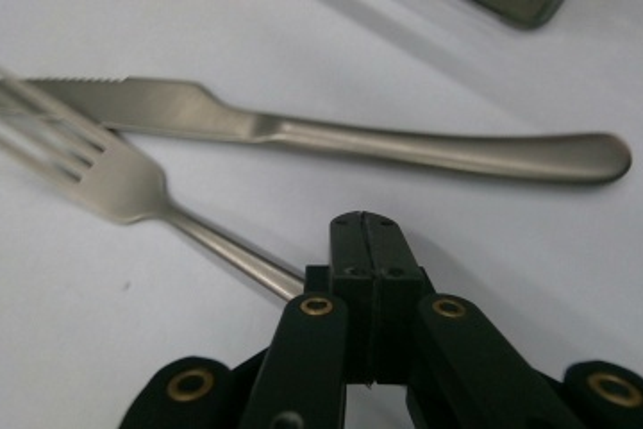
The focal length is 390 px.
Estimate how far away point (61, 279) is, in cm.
11.4
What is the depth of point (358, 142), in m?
0.12
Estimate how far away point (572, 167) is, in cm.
11.2
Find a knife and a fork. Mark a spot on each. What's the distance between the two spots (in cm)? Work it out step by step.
Knife: at (152, 106), depth ≈ 12.8 cm
Fork: at (104, 174), depth ≈ 12.2 cm
Offset in the image plane ≈ 2.6 cm
Depth offset = 12.8 - 12.2 = 0.6 cm
Straight-line distance = √(offset in the image plane² + depth offset²) = √(2.6² + 0.6²) = 2.7 cm
